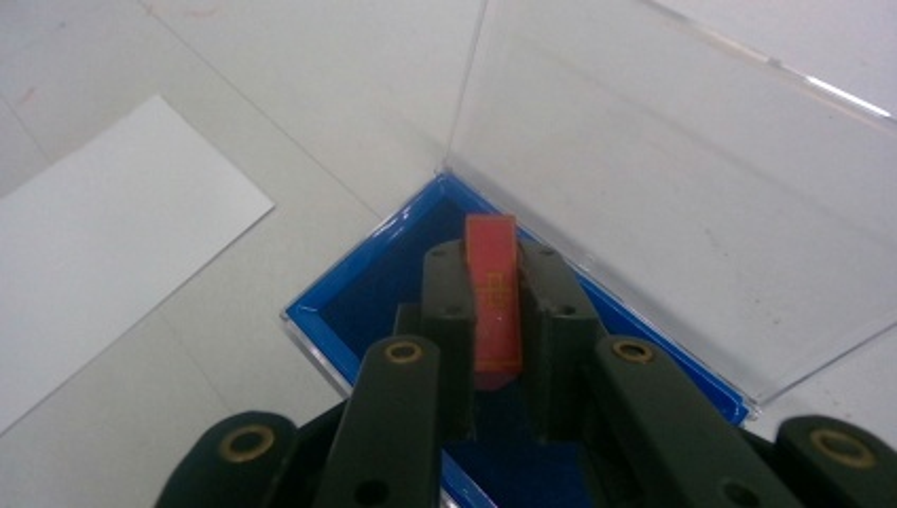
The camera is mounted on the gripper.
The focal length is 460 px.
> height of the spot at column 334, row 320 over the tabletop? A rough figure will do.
16 mm
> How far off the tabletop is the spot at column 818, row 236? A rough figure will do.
0 mm
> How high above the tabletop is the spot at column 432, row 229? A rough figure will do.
15 mm
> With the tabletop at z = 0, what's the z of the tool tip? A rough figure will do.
64 mm
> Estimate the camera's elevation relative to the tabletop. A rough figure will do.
168 mm
